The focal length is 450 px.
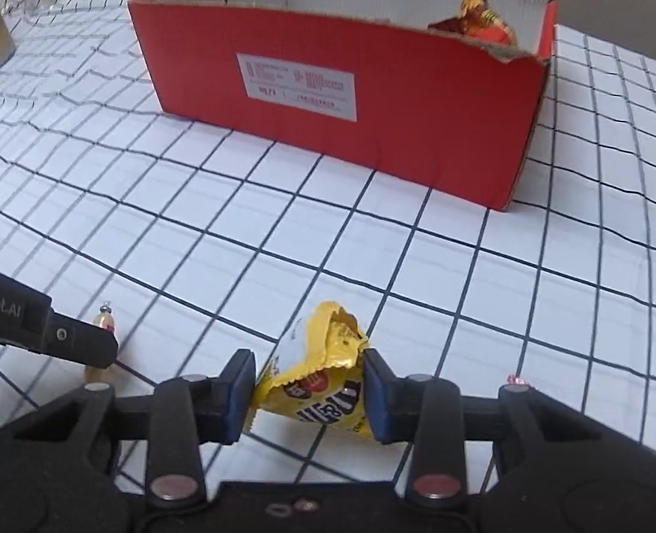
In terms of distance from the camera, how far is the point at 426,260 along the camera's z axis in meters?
0.237

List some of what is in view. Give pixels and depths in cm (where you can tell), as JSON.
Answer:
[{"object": "red box", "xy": [348, 105], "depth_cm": 24.3}, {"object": "yellow candy bag", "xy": [318, 380], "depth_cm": 12.2}, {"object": "sausage stick", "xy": [105, 323]}, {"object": "orange snack packet", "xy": [482, 18], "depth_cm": 23.6}]

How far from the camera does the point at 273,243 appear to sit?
0.818 ft

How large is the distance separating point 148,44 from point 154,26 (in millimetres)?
21

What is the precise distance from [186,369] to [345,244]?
10.8cm

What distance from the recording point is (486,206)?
10.07 inches

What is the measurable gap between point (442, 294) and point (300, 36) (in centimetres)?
15.5

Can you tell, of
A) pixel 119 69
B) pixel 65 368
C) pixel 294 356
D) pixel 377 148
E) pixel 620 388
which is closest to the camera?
pixel 294 356

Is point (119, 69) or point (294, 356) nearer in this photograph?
point (294, 356)

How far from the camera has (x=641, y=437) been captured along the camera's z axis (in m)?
0.167

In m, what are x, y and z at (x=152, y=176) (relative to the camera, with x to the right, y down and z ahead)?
(-0.122, -0.062, 0.290)

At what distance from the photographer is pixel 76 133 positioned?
1.096 feet

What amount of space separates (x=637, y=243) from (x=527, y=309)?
0.337ft

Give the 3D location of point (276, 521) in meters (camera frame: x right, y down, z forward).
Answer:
(-0.007, 0.034, 0.052)

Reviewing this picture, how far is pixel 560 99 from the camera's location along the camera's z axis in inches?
12.77

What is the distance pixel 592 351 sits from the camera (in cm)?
19.7

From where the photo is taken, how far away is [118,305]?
0.754 ft

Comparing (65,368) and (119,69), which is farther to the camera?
(119,69)
